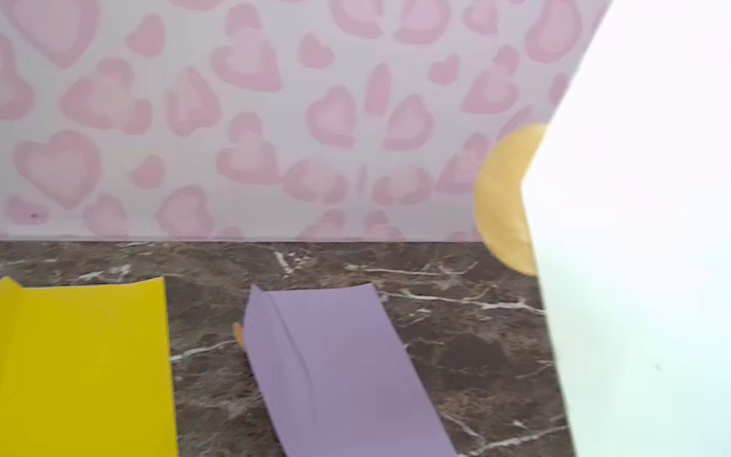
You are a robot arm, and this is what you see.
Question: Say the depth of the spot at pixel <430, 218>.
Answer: I'd estimate 70.6 centimetres.

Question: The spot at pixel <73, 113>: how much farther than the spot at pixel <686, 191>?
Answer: Just about 43.7 centimetres.

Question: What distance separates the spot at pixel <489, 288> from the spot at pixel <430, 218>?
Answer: Somewhere around 12.9 centimetres.

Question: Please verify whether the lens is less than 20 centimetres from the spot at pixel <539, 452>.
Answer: no

